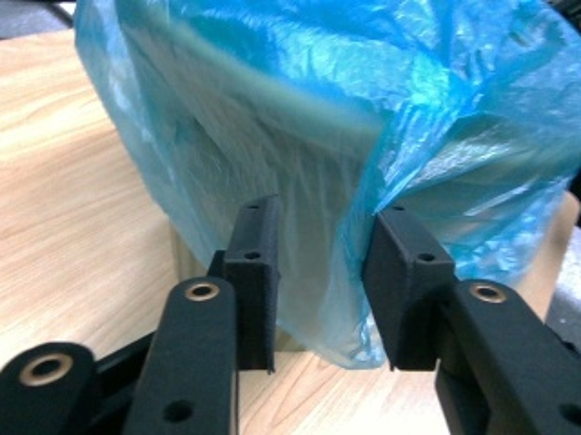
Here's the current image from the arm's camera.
What's the camera's distance to point (204,222) in inches? 7.0
What's the camera's distance to point (318,359) in inches? 10.8
What's the camera's distance to point (22,160) in inches? 12.8
What's the camera's distance to point (580,332) in inches? 46.1
